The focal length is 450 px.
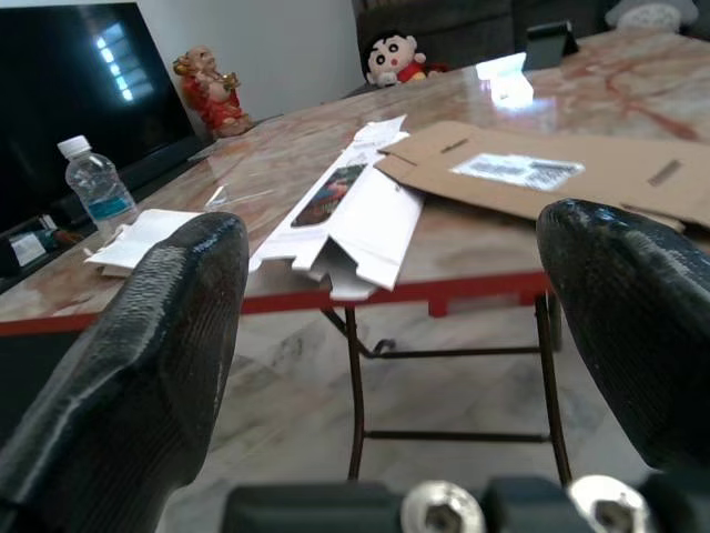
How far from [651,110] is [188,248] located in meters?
0.500

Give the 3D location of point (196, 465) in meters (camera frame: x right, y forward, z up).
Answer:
(-0.024, 0.069, -0.031)

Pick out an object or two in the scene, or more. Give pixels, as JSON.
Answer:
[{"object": "water bottle", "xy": [98, 183]}, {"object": "small doll", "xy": [393, 57]}]

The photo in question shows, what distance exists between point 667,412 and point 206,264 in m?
0.071

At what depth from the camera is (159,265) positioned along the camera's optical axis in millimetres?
67

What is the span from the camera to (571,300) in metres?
0.086

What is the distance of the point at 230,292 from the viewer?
0.081 m

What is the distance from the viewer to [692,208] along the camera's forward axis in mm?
234

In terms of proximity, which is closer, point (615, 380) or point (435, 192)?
point (615, 380)

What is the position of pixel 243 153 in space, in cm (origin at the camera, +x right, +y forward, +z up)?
(-20.6, 83.8, 20.8)

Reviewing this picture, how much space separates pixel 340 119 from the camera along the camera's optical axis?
0.879 metres

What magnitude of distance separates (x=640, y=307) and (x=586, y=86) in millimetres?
643

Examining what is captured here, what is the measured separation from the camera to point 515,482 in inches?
2.10

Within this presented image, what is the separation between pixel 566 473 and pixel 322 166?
0.648 m

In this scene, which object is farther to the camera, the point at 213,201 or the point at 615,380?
the point at 213,201

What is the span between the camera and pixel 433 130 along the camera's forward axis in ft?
1.535

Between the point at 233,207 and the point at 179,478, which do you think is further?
the point at 233,207

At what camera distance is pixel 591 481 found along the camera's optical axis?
0.053m
